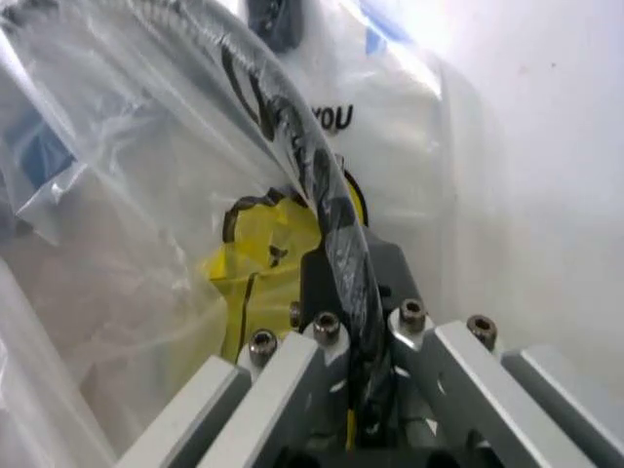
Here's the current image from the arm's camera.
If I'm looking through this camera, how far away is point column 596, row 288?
approximately 280mm
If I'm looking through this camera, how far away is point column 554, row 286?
approximately 296mm
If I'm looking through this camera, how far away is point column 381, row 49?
approximately 273mm
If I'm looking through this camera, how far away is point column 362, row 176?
approximately 324mm
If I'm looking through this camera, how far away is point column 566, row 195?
approximately 264mm
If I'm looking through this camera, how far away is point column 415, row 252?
approximately 324mm
